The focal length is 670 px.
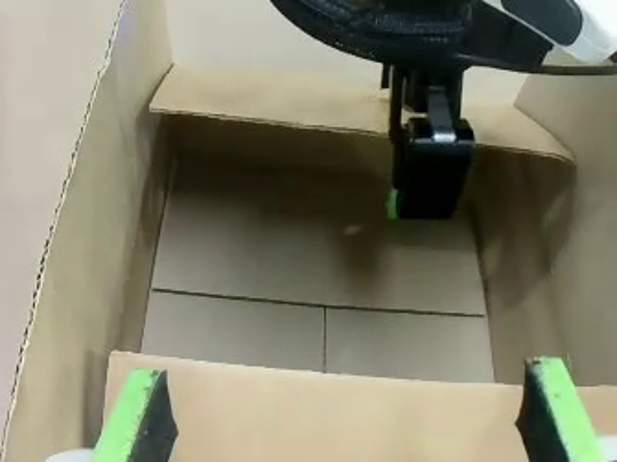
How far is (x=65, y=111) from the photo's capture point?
52.7cm

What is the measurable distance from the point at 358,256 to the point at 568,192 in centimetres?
16.9

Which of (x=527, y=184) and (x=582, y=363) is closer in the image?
(x=582, y=363)

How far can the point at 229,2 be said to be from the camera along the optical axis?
63.9 centimetres

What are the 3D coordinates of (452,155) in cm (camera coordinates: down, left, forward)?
(-3.1, -6.0, 27.3)

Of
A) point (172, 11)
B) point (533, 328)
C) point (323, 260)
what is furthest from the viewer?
point (172, 11)

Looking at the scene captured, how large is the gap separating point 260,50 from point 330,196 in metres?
0.18

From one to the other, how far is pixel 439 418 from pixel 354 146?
281 mm

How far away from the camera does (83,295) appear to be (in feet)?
0.86

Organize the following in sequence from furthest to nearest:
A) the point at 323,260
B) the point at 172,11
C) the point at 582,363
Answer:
the point at 172,11 > the point at 323,260 > the point at 582,363

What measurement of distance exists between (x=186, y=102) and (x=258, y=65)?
257mm

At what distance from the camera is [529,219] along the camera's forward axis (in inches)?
16.82

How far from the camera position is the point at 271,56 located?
602 mm

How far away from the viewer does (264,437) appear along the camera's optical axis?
256 mm

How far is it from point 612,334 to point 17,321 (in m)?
0.37

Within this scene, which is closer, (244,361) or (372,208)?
(244,361)

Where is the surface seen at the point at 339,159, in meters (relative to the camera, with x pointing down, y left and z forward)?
(-0.056, -0.025, 0.521)

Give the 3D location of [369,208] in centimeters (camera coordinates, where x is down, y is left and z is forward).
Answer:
(-1.7, -4.7, 51.6)

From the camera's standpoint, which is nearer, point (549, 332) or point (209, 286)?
point (549, 332)

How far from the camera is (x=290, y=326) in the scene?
45.0 cm

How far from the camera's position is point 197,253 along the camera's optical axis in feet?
1.53

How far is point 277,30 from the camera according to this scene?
24.57 inches

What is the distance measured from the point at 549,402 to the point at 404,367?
1.082 ft
